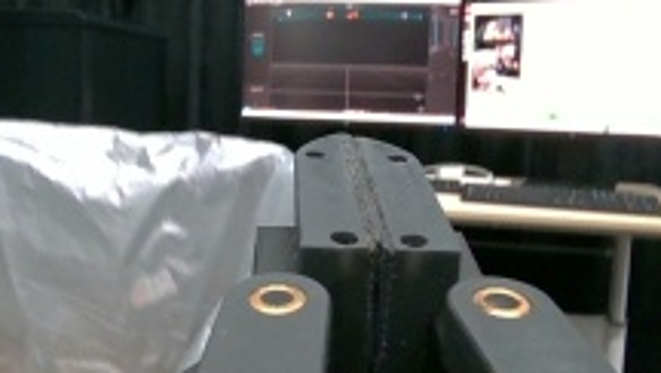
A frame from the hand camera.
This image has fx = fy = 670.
depth to point (537,81) (m):
1.74
sensor-to-point (567,350) distance (m):
0.06
sensor-to-point (341,267) distance (m):
0.08
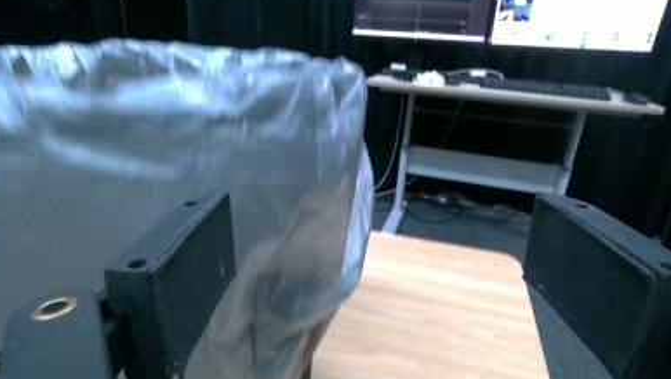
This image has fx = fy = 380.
depth to point (642,212) (m):
1.81
sensor-to-point (372,145) distance (m):
2.15
sensor-to-point (459,247) distance (m):
0.55
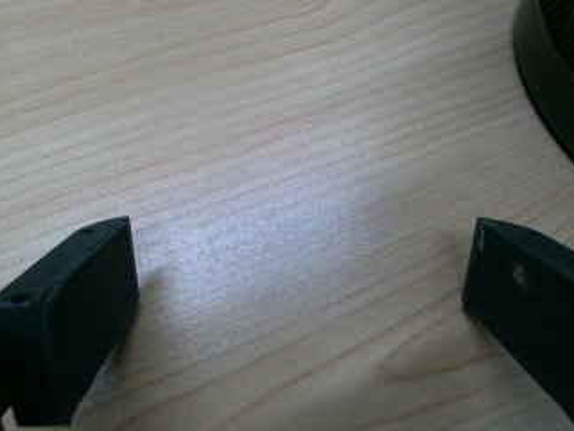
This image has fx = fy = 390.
depth to point (449,101) (m):
0.14
sensor-to-point (506,358) distance (m):
0.09
sensor-to-point (4,361) distance (m):
0.06
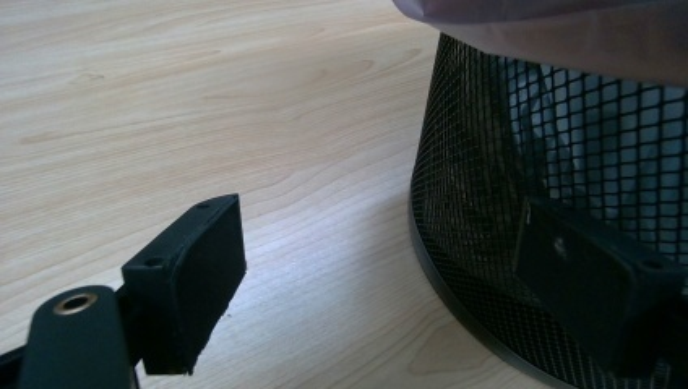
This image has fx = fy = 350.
depth to point (72,339) (m):
0.05
sensor-to-point (33,198) distance (m):
0.20
sensor-to-point (531,72) distance (m):
0.11
